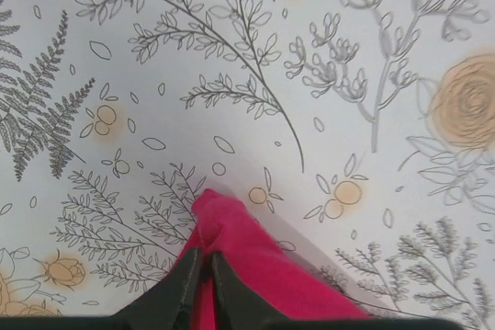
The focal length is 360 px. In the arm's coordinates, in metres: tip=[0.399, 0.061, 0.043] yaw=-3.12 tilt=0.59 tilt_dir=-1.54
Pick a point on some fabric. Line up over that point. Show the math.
Fabric: at (228, 230)
Where the gripper would land: (205, 245)
Offset right in the picture ≈ 0.010 m
Offset up in the picture ≈ 0.007 m
Picture right, in the arm's axes = (cos(yaw), sin(yaw)) = (cos(-3.12), sin(-3.12)) = (-1.000, -0.022)
Picture up, in the arm's axes = (-sin(yaw), cos(yaw)) = (0.022, -1.000)
Move = offset right × picture right + offset up × picture up = 0.010 × (-1.000, -0.022) + 0.007 × (0.022, -1.000) = (-0.010, -0.007) m
New position = tip + move = (0.399, 0.061) + (-0.010, -0.007) = (0.389, 0.054) m
Distance to move = √((-0.010)² + (-0.007)²) = 0.012 m
Lined up before moving (within 0.02 m)? 0.012 < 0.02, so yes
